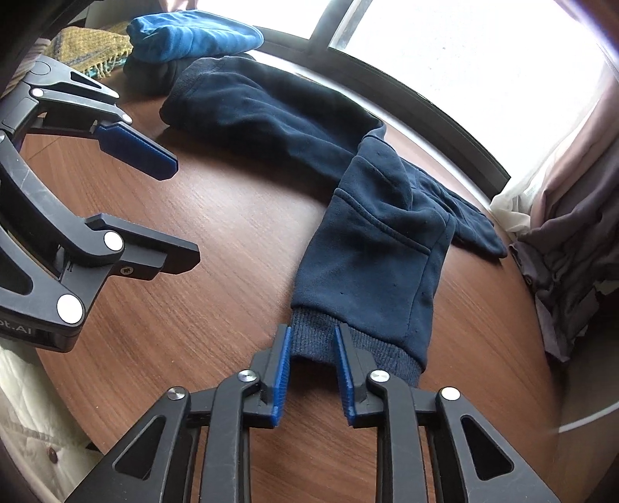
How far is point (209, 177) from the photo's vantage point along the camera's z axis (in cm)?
18.0

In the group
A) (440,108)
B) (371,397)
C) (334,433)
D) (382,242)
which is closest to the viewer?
(371,397)

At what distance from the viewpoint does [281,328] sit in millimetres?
114

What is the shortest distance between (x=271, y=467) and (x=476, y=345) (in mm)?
219

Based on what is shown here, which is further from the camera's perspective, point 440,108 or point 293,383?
point 440,108

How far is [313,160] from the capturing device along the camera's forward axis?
19.6cm

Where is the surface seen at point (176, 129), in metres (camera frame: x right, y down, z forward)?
(-0.148, -0.150, 0.199)

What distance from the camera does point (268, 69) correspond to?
0.659 ft

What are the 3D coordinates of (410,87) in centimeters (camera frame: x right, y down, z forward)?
(27.3, -49.8, 48.4)

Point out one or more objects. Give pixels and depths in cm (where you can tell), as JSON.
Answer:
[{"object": "ribbed cuff", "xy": [321, 344], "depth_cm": 12.8}, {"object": "yellow woven cloth", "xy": [93, 47]}]

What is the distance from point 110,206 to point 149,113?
169 mm

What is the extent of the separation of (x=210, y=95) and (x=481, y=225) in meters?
0.415

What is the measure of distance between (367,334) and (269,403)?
0.085 m

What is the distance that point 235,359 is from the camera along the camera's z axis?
12.0cm

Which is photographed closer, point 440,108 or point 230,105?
point 230,105

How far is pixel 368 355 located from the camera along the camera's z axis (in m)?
0.095

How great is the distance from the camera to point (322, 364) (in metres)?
0.124

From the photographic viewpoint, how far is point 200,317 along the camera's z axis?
4.88 inches
